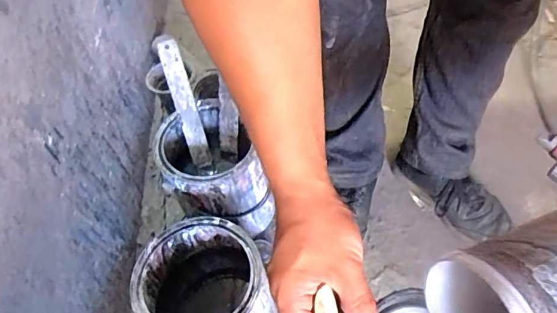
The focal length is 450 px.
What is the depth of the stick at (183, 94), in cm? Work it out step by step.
Endpoints: (162, 36), (207, 168)
Real size ≈ 21.7 cm
Apparent size = √((207 − 162)² + (168 − 36)²) = 139 px
Distance from the camera = focal length × real size / apparent size = 450 × 21.7 / 139 = 70.3 cm
